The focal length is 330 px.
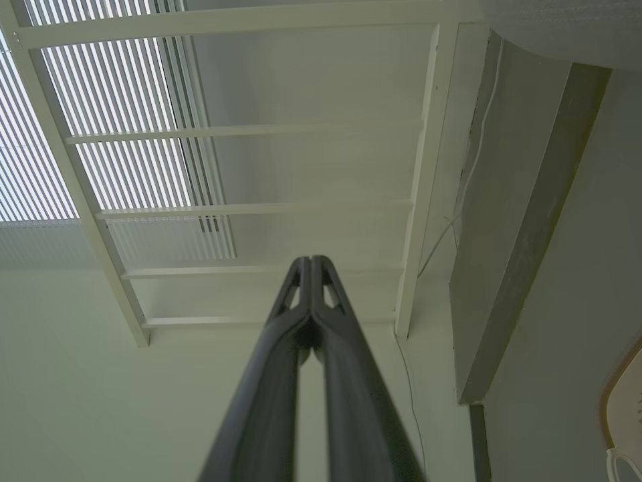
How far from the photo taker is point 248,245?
1095 mm

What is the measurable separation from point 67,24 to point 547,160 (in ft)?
3.08

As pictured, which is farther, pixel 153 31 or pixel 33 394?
pixel 33 394

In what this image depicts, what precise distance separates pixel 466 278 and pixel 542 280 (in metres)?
0.23

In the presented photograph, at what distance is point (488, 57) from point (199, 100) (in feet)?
2.24

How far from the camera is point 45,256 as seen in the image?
109.6 cm

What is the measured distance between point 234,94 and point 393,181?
20.48 inches

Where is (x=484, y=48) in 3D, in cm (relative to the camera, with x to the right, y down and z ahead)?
(39.4, -46.3, 79.5)

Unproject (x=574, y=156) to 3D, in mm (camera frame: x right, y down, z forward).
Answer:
(449, -150, 594)

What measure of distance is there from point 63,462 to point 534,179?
1.43m

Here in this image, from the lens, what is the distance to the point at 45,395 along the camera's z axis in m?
0.95

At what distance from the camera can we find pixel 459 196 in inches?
38.06

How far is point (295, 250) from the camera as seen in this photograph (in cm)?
110.1

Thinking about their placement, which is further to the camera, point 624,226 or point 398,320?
point 398,320

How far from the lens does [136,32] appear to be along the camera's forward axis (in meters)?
0.59

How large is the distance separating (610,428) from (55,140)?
1079mm

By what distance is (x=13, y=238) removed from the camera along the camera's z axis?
1.05m

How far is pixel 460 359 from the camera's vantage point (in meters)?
0.98

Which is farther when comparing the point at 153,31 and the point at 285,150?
the point at 285,150

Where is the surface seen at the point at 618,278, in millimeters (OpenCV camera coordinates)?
(475, 59, 535)

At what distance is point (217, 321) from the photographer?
0.98 m
